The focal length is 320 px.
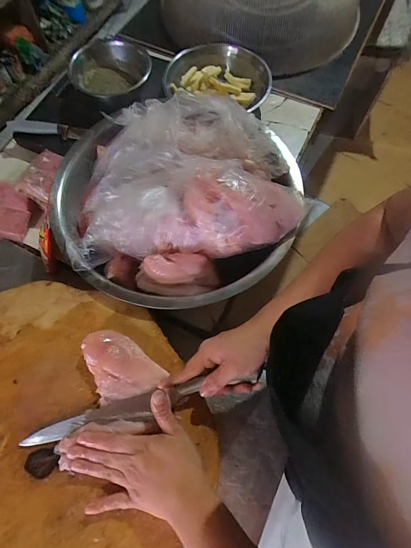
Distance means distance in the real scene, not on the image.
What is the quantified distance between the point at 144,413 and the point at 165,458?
0.217 feet

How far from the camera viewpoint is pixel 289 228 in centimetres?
50.3

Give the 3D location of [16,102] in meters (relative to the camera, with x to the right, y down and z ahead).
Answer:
(-1.222, -1.109, 2.066)

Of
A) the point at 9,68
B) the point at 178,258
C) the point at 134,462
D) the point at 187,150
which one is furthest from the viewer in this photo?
the point at 9,68

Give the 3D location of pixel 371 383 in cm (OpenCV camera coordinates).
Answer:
(11.2, 7.4, 21.5)

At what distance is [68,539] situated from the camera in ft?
1.262

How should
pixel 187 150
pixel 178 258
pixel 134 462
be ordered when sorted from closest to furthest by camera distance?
pixel 134 462, pixel 178 258, pixel 187 150

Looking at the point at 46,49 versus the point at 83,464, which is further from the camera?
the point at 46,49

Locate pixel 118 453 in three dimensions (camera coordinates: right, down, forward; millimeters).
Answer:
(-107, 222, 394)

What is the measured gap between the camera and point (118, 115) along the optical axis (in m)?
0.591

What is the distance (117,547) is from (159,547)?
51mm

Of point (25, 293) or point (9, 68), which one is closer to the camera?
point (25, 293)

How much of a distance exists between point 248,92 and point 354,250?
0.595 m

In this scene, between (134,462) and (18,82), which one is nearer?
(134,462)

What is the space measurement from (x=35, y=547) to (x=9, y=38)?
2.622 metres

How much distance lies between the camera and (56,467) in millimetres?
408

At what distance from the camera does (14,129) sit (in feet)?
2.428

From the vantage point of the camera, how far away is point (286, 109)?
0.802 meters

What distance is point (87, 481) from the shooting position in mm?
402

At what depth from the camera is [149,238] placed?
49.7 cm

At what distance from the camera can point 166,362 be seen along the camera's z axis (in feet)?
1.479

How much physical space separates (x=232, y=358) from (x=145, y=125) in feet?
1.430

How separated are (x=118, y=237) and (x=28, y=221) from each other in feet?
0.958
